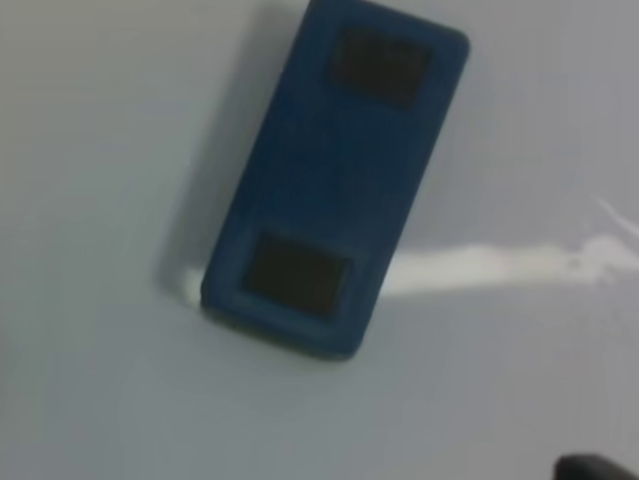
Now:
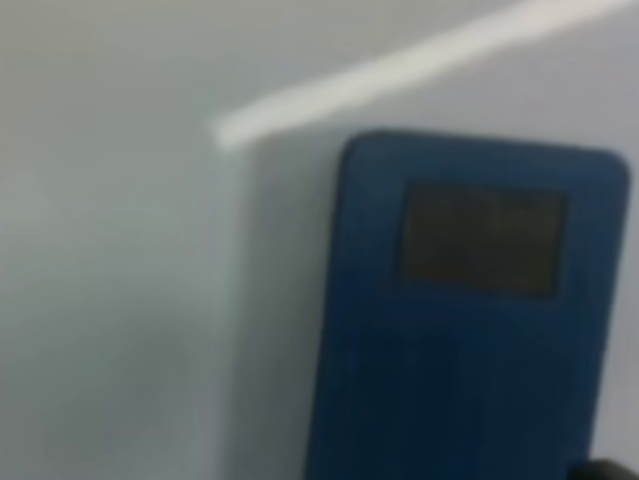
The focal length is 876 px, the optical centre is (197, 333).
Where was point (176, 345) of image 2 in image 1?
[164, 105]
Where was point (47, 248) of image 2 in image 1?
[104, 32]
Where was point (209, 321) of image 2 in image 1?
[187, 95]
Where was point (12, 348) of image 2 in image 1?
[65, 85]
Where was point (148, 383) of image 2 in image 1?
[141, 124]
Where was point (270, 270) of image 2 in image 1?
[230, 75]
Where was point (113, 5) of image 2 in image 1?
out of view
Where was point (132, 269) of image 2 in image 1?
[151, 55]
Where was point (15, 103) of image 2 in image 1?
out of view
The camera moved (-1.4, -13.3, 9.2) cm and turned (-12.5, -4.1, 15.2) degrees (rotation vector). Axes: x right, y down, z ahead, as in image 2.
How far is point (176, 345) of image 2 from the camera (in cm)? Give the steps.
Match in image 1: (164, 105)
Lens distortion: small
Corrected for the turn = (164, 105) rotated by (12.5, 4.1, -15.2) degrees = (136, -102)
Disparity in y = -102 - 345 = -447 px
Pixels from centre = -102 - 333 = -435 px
Depth = (focal length * move down - pixels from centre * move ahead) / disparity = (876 * (-13.3) - (-435) * 9.2) / (-447) = (-11650.8 - (-4002)) / (-447) = -7648.8 / (-447) = 17.1 cm
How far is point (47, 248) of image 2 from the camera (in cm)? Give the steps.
Match in image 1: (104, 32)
Lens distortion: small
Corrected for the turn = (104, 32) rotated by (12.5, 4.1, -15.2) degrees = (51, -165)
Disparity in y = -165 - 248 = -413 px
Pixels from centre = -165 - 333 = -498 px
Depth = (focal length * move down - pixels from centre * move ahead) / disparity = (876 * (-13.3) - (-498) * 9.2) / (-413) = (-11650.8 - (-4581.6)) / (-413) = -7069.2 / (-413) = 17.1 cm
